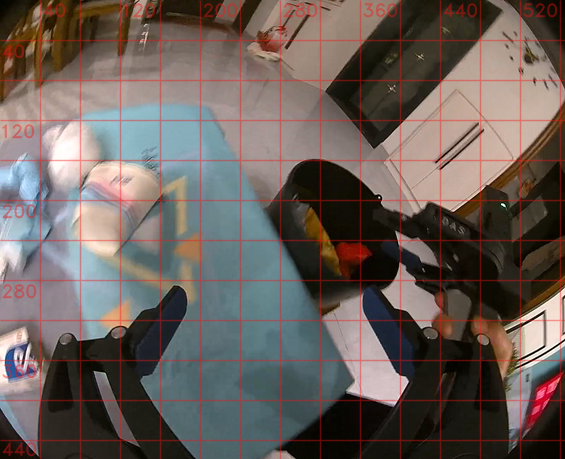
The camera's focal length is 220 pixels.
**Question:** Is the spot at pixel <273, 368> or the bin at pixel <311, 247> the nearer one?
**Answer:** the spot at pixel <273, 368>

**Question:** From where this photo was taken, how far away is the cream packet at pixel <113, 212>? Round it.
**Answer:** 14 cm

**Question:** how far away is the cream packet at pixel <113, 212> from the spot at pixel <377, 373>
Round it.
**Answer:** 84 cm

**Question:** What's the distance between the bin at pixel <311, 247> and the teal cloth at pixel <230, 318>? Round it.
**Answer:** 11 cm

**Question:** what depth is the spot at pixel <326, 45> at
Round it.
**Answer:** 145 cm

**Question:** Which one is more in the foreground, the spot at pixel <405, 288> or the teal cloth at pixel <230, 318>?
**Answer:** the teal cloth at pixel <230, 318>

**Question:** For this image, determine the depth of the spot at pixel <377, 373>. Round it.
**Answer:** 57 cm

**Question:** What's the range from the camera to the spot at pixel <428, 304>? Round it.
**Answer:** 92 cm

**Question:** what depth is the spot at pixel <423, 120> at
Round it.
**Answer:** 120 cm

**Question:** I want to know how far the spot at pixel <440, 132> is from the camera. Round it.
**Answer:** 110 cm

